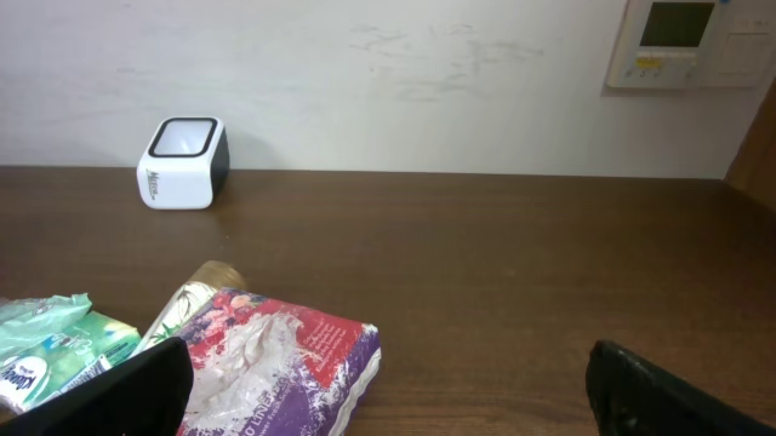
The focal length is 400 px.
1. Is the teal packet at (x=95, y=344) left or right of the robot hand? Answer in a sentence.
With respect to the fingers, the teal packet at (x=95, y=344) is located on the left.
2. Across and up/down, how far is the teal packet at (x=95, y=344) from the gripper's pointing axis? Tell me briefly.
It's 7.9 inches to the left and 4.8 inches down.
